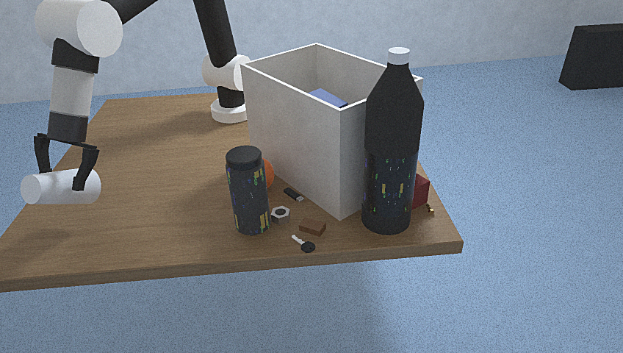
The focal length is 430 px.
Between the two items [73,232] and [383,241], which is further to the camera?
[73,232]

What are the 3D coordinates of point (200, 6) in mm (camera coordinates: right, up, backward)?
(-248, 382, -964)

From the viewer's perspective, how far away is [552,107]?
2.56 metres

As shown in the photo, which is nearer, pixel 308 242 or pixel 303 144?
pixel 308 242

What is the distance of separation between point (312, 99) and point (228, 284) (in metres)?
0.97

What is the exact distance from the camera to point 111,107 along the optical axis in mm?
1249

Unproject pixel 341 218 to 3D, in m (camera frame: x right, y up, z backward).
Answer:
(0.055, -0.077, -0.786)

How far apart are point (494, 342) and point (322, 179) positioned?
34.02 inches

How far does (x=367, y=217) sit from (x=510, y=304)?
89.4 cm

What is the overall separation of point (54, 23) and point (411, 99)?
0.57 meters

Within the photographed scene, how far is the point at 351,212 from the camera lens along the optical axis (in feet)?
2.62

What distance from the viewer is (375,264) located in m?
1.55

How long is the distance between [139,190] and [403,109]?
0.57 meters

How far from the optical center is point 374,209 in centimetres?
73.1

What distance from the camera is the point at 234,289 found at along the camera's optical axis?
147.1cm

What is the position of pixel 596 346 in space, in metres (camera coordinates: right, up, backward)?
(0.827, -0.492, -1.247)

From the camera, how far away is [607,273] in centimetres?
147.1

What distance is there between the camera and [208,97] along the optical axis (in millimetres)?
1283

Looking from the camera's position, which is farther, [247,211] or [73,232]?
[73,232]

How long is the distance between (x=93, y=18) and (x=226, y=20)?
37.6 centimetres

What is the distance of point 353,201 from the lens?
0.79 metres
